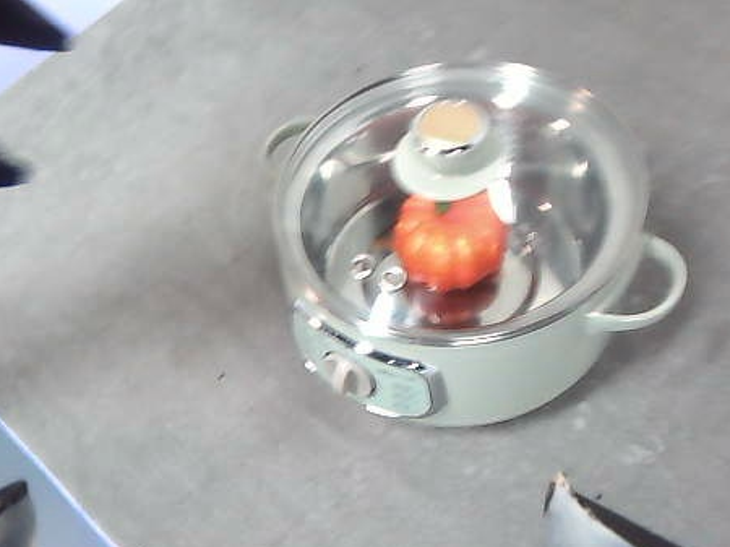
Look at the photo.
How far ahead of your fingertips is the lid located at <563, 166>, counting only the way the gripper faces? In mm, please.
404 mm
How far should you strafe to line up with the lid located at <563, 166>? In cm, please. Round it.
right 19 cm
